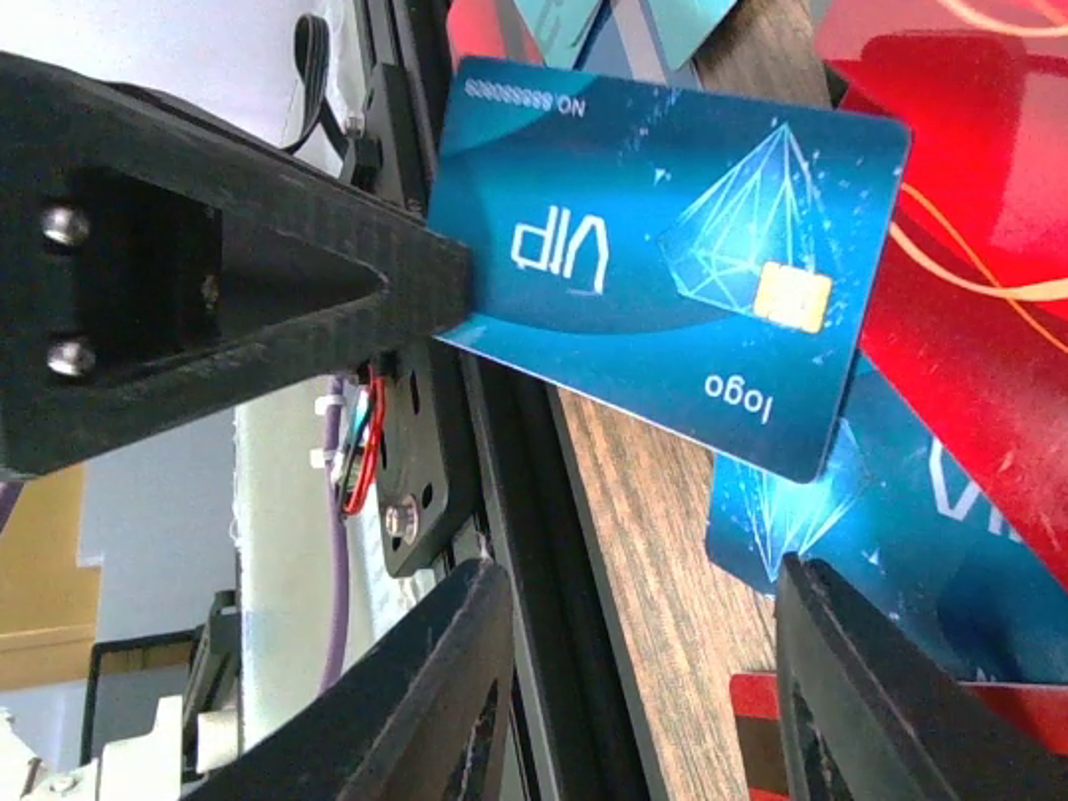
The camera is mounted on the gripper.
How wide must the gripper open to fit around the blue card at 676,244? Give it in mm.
53 mm

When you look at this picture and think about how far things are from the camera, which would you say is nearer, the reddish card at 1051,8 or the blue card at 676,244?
the reddish card

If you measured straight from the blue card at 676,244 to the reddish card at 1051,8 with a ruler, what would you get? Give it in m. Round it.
0.06 m

